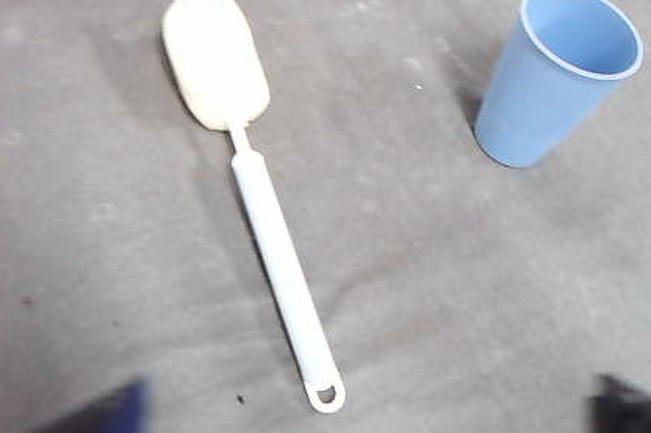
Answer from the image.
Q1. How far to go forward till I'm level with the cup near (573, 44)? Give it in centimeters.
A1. 37.7 cm

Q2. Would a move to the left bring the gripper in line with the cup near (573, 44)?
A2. No

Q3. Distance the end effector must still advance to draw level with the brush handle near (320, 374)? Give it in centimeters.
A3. 22.3 cm

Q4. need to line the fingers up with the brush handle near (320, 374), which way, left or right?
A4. Left

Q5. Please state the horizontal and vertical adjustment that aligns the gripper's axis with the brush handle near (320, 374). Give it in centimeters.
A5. 2.8 cm to the left / 12.2 cm down

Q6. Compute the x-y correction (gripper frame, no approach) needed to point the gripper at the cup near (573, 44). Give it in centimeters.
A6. 13.3 cm to the right / 3.9 cm up

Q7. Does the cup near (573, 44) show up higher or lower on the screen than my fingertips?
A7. Higher

